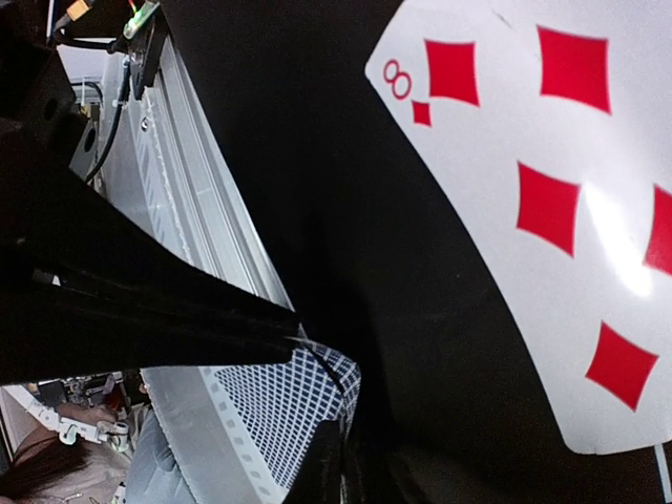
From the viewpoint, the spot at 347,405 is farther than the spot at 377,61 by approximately 2.1 centimetres.
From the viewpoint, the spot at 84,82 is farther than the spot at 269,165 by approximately 31.9 centimetres.
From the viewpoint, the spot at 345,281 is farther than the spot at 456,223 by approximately 2.5 centimetres.
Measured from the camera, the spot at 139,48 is 19.7 centimetres away.
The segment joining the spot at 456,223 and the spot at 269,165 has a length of 6.2 centimetres.
